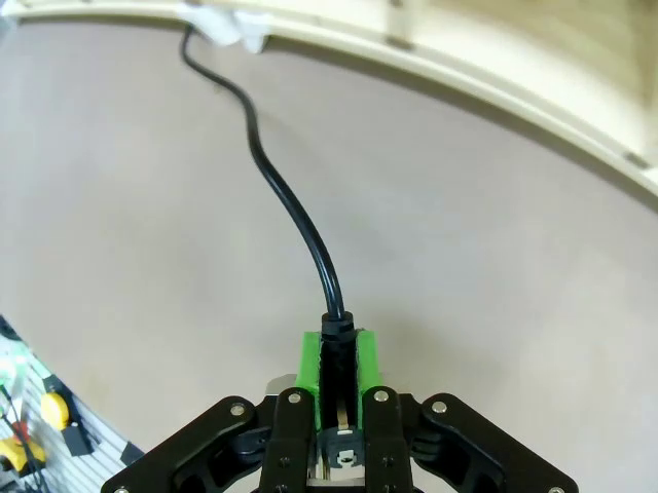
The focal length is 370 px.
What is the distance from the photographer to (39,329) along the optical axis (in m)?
0.339

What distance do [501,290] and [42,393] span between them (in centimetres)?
72.5

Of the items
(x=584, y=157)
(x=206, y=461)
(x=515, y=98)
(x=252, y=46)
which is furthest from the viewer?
(x=252, y=46)

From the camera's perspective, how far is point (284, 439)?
88mm

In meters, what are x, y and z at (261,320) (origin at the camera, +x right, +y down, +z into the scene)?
(-0.054, 0.053, 0.292)

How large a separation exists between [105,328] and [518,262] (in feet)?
1.241

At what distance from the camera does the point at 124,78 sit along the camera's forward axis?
33.4 centimetres

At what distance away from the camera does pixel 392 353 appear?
0.274 meters

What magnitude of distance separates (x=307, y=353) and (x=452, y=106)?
0.778 feet

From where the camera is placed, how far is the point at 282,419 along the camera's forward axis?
9.6cm

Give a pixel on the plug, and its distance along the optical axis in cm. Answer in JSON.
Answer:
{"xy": [336, 344], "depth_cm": 13.6}

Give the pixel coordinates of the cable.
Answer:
(278, 185)

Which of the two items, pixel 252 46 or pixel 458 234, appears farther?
pixel 252 46

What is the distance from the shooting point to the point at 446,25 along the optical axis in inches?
8.24

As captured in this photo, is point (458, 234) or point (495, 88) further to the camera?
point (458, 234)

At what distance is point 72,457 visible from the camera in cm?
48.3

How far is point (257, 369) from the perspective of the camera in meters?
0.290

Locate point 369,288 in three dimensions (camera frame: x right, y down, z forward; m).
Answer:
(0.030, 0.025, 0.279)

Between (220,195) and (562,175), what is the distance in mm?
285
